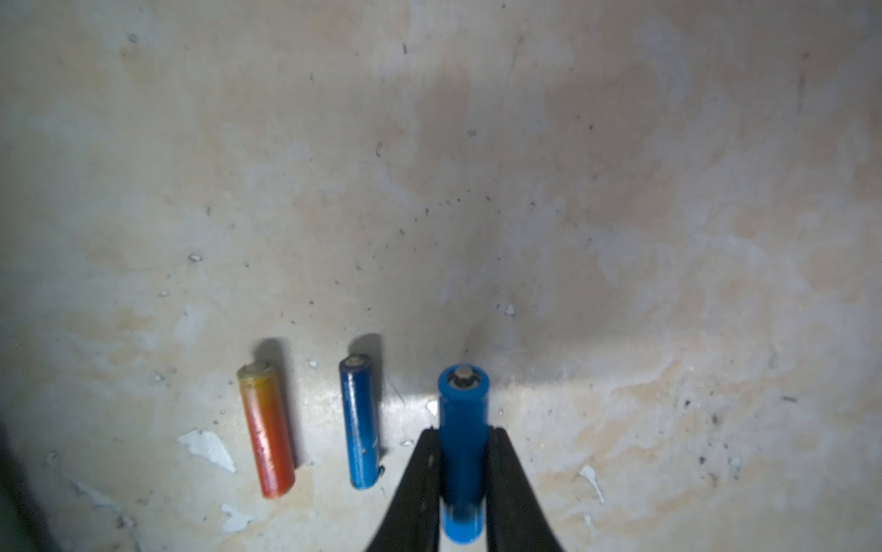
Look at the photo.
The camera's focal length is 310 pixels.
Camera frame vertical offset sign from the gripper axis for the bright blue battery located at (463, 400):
Up.
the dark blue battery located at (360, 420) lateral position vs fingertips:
Left 1 inch.
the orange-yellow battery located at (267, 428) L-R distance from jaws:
Left 2 inches.
